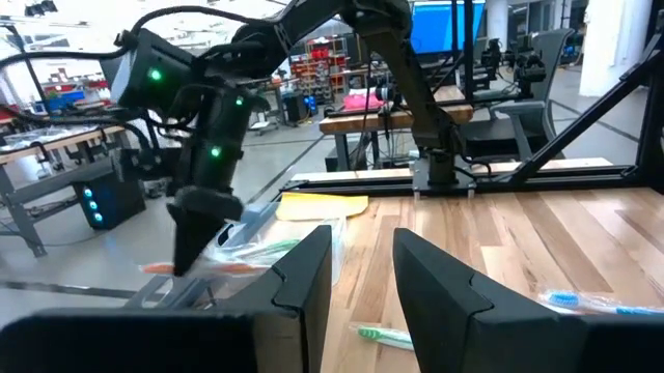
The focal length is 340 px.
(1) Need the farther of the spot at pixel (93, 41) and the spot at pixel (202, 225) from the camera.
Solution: Looks like the spot at pixel (93, 41).
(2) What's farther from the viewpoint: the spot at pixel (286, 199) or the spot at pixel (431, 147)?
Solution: I'd go with the spot at pixel (286, 199).
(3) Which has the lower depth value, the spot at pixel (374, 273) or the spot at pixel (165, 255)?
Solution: The spot at pixel (374, 273) is closest.
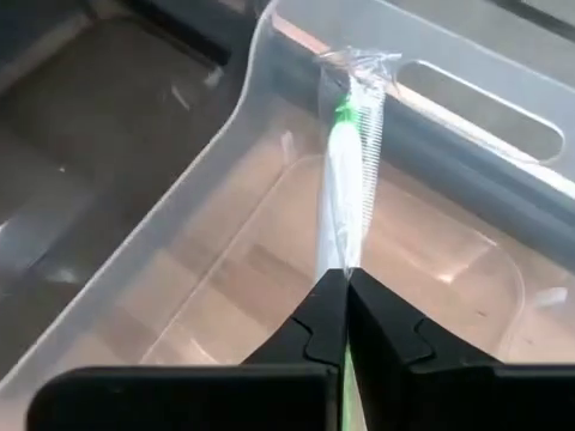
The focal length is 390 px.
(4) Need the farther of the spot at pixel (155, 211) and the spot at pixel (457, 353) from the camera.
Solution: Looks like the spot at pixel (155, 211).
